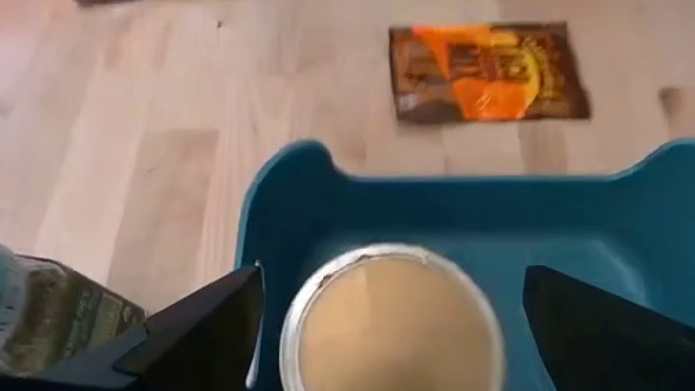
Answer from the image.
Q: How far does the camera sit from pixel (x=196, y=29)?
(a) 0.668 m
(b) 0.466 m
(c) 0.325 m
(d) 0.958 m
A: c
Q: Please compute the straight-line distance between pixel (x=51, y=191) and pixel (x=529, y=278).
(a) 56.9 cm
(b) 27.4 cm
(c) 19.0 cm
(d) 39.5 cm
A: b
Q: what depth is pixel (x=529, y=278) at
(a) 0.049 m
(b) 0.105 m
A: b
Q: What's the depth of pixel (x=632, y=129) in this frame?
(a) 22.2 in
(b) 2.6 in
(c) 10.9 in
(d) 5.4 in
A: c
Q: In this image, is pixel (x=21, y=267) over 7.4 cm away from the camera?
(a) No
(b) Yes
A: b
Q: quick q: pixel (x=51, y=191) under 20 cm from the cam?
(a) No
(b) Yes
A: a
